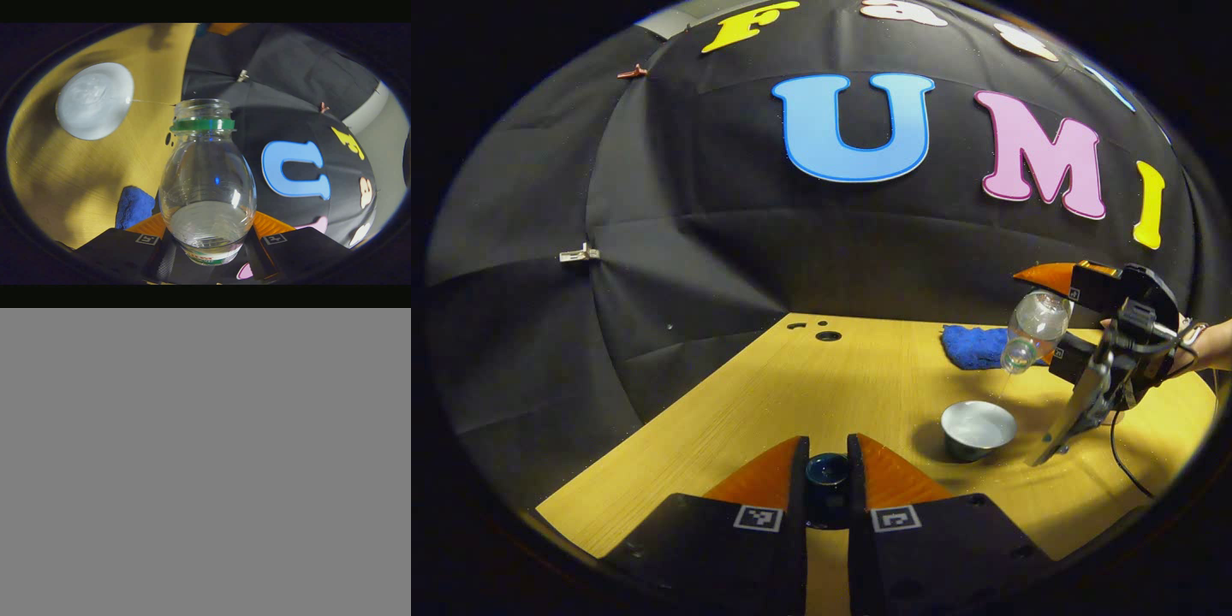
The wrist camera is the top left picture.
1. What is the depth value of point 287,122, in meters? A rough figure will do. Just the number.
0.45
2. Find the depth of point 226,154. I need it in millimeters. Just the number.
77
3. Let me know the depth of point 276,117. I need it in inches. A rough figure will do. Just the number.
18
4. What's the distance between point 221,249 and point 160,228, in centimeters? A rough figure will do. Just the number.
5
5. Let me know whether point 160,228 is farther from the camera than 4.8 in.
No.
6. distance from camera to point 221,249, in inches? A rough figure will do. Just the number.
3
